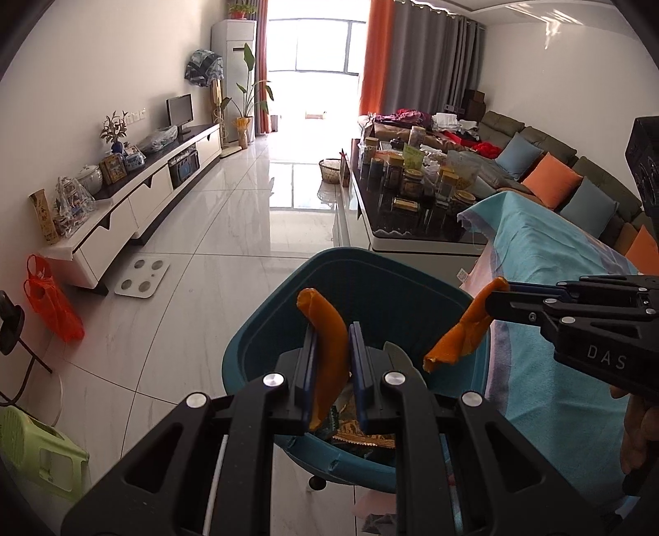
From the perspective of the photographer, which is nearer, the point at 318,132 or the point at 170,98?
the point at 170,98

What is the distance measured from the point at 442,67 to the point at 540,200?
8.515ft

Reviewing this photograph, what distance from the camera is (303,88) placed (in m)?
3.502

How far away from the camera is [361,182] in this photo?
1118 millimetres

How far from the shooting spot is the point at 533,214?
11.58 inches

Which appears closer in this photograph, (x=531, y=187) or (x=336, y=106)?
(x=531, y=187)

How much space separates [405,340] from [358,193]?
0.864m

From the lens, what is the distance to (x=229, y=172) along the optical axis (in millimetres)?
2149

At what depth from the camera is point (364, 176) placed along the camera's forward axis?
1.187m

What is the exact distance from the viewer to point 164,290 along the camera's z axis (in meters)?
1.029

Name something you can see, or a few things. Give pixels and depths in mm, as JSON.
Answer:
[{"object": "floor", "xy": [206, 248], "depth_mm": 1299}, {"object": "bin", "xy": [288, 297], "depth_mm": 228}]

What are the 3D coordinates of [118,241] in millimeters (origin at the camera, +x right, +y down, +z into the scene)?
(-1163, -136, 1011)

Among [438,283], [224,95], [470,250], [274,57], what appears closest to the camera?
[438,283]

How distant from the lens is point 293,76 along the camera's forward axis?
3335 mm

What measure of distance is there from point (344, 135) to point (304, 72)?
157.9 cm

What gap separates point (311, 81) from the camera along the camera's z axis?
343.2 centimetres

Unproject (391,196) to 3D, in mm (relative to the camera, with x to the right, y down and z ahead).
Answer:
(250, -294, 1011)

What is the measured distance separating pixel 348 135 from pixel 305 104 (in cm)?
136.5
